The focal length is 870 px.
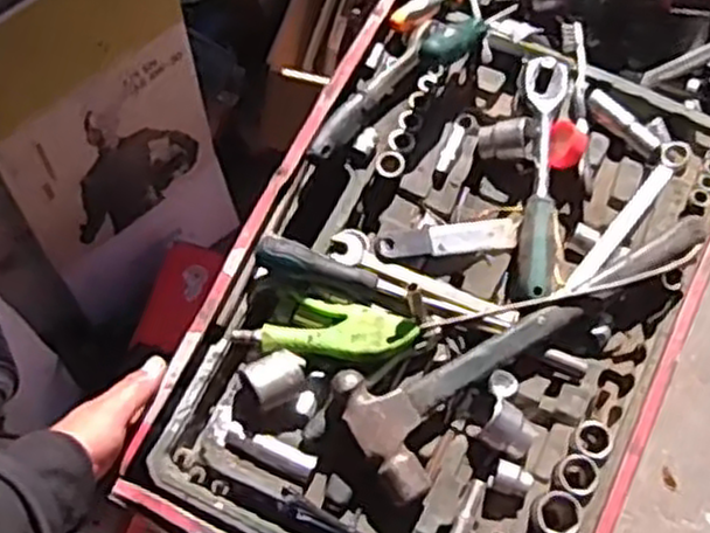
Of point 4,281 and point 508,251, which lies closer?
point 508,251

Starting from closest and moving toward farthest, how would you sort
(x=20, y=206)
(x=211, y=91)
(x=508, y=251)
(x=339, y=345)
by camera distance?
1. (x=339, y=345)
2. (x=508, y=251)
3. (x=20, y=206)
4. (x=211, y=91)

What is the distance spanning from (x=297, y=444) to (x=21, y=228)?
778 mm

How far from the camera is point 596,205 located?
2.679 feet

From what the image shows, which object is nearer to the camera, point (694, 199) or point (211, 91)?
point (694, 199)

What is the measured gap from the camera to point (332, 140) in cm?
80.0

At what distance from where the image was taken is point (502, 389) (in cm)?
73.0

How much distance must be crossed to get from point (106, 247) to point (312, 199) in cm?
73.7

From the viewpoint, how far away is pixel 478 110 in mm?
851

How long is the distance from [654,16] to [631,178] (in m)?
0.188

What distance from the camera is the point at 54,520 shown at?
1.859ft

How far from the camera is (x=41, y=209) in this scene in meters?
1.266

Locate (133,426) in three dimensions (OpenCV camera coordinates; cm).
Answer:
(-17.4, 12.5, 67.2)

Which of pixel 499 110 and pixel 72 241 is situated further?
pixel 72 241

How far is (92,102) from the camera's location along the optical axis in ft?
4.038

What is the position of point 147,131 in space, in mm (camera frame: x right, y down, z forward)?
(-319, -206, 1349)

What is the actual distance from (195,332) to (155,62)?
26.70 inches

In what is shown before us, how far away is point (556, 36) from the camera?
878 mm

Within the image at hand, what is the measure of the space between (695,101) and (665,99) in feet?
0.167

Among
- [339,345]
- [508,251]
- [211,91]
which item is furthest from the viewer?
[211,91]

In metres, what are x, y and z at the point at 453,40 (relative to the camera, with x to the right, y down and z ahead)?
(0.086, -0.198, 0.790)

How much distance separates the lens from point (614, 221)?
80.7 centimetres

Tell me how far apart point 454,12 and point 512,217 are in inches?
8.63
